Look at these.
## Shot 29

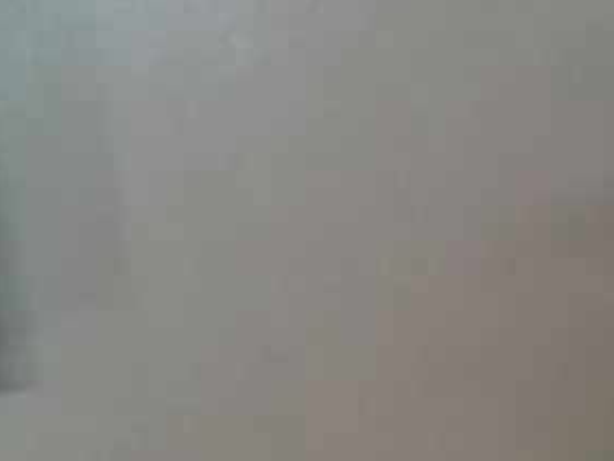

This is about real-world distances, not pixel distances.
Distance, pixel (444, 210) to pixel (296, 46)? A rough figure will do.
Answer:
15 centimetres
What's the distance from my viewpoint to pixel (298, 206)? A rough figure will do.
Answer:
61 centimetres
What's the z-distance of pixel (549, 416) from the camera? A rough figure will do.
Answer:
62 centimetres
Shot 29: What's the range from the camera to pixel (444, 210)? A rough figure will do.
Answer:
60 centimetres
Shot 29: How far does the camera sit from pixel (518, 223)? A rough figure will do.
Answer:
59 centimetres
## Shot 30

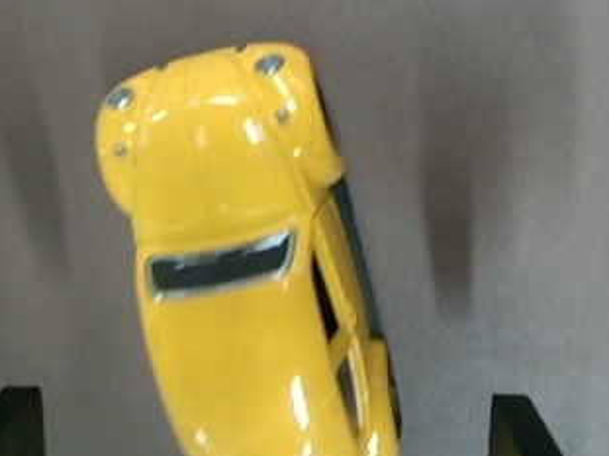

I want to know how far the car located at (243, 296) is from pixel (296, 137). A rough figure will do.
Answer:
3 centimetres
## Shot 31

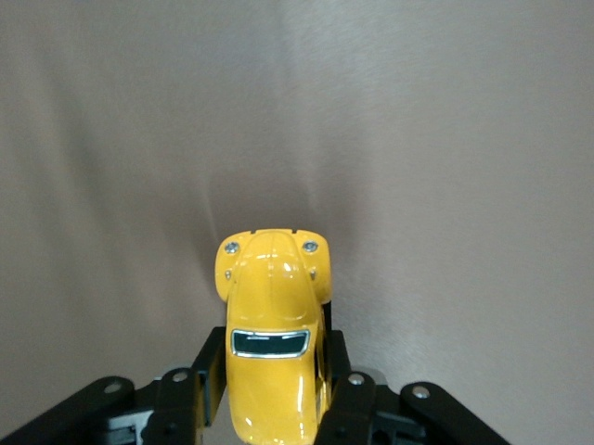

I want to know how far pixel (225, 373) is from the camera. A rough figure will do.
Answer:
15 centimetres
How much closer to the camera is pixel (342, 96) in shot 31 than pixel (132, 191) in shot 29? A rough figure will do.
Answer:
47 centimetres
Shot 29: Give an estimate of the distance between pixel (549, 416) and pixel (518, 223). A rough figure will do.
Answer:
15 centimetres
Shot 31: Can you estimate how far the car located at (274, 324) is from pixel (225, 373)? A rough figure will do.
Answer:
4 centimetres
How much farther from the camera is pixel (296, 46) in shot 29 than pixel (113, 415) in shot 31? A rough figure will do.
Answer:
48 centimetres
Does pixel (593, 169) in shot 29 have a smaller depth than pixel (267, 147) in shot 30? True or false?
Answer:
false
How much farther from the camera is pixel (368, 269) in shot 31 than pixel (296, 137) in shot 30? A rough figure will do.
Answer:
3 centimetres
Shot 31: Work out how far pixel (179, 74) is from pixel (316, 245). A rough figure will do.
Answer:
10 centimetres
